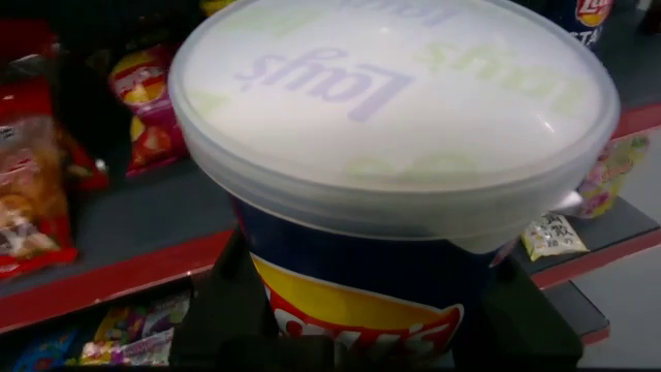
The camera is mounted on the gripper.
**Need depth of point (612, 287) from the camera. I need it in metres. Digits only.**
1.23

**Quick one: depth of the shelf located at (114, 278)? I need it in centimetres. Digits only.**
38

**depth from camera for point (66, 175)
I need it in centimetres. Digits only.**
48

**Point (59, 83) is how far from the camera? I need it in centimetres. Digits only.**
50

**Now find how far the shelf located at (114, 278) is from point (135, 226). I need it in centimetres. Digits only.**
7

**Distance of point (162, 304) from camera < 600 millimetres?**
No

